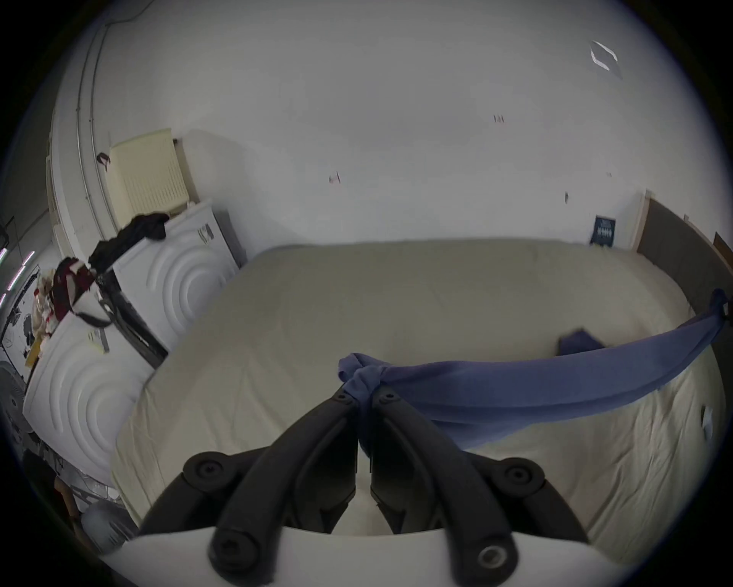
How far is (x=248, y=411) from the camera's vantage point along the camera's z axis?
33.3 cm

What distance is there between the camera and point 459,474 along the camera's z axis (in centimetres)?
4.4

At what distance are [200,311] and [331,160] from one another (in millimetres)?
817

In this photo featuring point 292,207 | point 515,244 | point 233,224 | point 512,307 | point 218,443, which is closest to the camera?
point 218,443

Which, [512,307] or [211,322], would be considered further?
[211,322]

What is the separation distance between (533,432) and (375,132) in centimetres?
91.5

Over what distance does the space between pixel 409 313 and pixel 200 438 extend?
532 millimetres

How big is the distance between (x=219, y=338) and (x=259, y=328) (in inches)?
5.40

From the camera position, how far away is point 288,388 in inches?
14.57

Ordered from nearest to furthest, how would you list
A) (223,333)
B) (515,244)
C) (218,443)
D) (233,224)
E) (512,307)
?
(218,443), (512,307), (223,333), (515,244), (233,224)

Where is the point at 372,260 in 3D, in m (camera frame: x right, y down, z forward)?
(0.016, -0.113, 0.705)

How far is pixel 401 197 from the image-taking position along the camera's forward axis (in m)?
0.769

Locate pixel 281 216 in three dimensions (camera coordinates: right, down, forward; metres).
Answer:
(-0.396, -0.360, 0.908)

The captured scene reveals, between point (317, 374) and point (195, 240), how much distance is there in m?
0.810

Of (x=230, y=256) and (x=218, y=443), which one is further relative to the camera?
(x=230, y=256)

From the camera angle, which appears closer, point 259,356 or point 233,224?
point 259,356

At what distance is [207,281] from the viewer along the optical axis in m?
0.787

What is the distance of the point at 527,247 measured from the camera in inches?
24.79

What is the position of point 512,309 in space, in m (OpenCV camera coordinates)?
(0.336, 0.035, 0.427)

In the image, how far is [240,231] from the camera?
99.5 centimetres

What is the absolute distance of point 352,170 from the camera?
2.413ft

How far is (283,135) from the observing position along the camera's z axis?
0.669 m

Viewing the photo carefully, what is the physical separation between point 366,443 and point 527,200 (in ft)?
3.129
